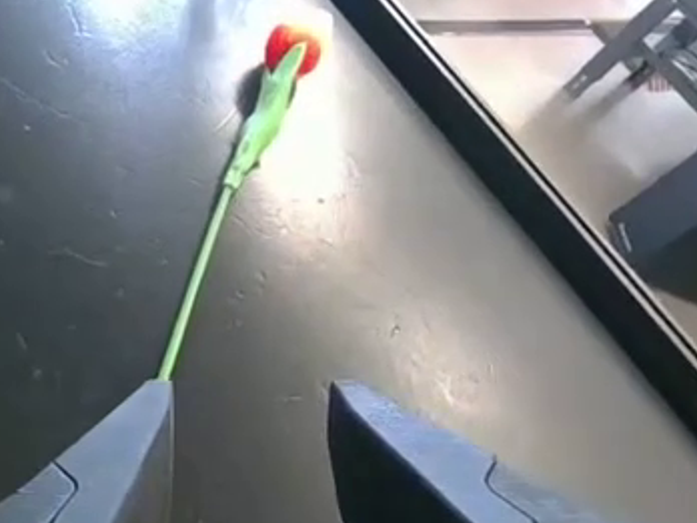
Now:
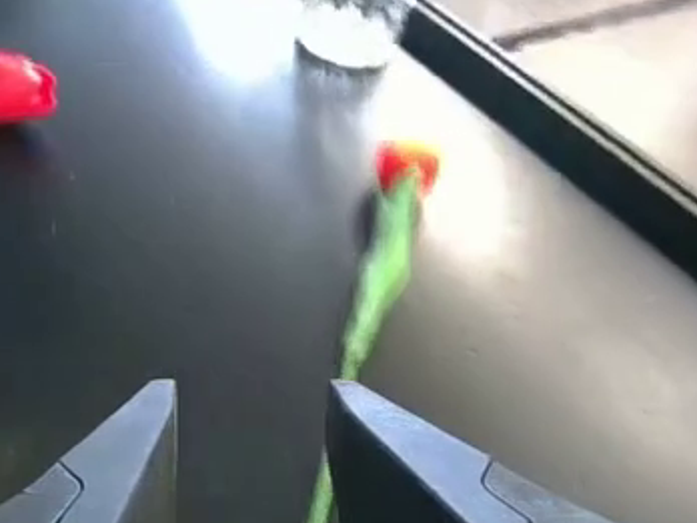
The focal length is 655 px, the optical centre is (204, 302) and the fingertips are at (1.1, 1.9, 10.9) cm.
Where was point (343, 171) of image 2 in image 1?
[235, 48]
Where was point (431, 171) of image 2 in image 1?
[313, 57]
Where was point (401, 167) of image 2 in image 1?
[289, 46]
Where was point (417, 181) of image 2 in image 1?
[300, 60]
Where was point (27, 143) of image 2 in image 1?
out of view
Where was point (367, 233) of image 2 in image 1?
[253, 96]
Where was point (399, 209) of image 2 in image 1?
[284, 76]
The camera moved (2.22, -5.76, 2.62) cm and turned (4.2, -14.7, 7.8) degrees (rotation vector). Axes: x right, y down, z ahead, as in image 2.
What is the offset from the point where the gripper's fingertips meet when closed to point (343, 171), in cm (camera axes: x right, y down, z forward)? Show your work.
Match in image 1: (235, 48)
Lens distortion: small
Without the rotation = (235, 48) rotated by (-4.2, 14.7, -7.8) degrees = (373, 80)
Disparity in y = 80 - 171 = -91 px
Pixels from centre = 80 - 302 = -222 px
Depth = (focal length · move down - pixels from centre · move ahead) / disparity = (655 · (-5.76) - (-222) · 2.62) / (-91) = (-3772.8 - (-581.64)) / (-91) = -3191.16 / (-91) = 35.1 cm
Right of the camera = (x - centre x) · depth / focal length = (343 - 204) · 35.1 / 655 = 7.4 cm
Down from the camera = (y - centre y) · depth / focal length = (171 - 302) · 35.1 / 655 = -7.0 cm
From the fingertips = (right, down, depth) - fingertips = (7.4, -7.0, 35.1) - (1.1, 1.9, 10.9) = (6.3, -8.9, 24.2) cm
If I closed now, would that point be between the fingertips? no
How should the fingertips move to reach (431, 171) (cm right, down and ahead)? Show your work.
Match in image 1: (313, 57)
Lens distortion: small
Without the rotation = (313, 57) rotated by (-4.2, 14.7, -7.8) degrees = (458, 70)
Disparity in y = 70 - 171 = -101 px
Pixels from centre = 70 - 302 = -232 px
Depth = (focal length · move down - pixels from centre · move ahead) / disparity = (655 · (-5.76) - (-232) · 2.62) / (-101) = (-3772.8 - (-607.84)) / (-101) = -3164.96 / (-101) = 31.3 cm
Right of the camera = (x - centre x) · depth / focal length = (431 - 204) · 31.3 / 655 = 10.8 cm
Down from the camera = (y - centre y) · depth / focal length = (171 - 302) · 31.3 / 655 = -6.3 cm
From the fingertips = (right, down, depth) - fingertips = (10.8, -6.3, 31.3) - (1.1, 1.9, 10.9) = (9.7, -8.2, 20.4) cm
If I closed now, would that point be between the fingertips? no
